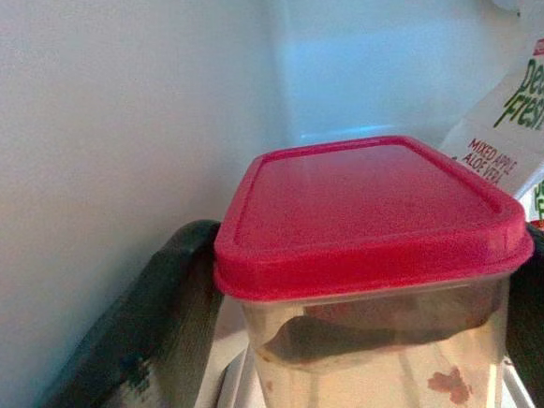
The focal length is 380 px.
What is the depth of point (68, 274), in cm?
6.4
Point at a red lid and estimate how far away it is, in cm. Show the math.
Location: (371, 213)
Opposite edges: (218, 233), (509, 197)
Span in the image = sqrt((509 - 218)^2 + (233 - 197)^2) = 293 px
Actual span: about 5.9 cm
Distance = focal length * actual span / span in the image = 380 * 5.9 / 293 = 7.7 cm
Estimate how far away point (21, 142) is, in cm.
6.0
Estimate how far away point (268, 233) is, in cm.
7.6
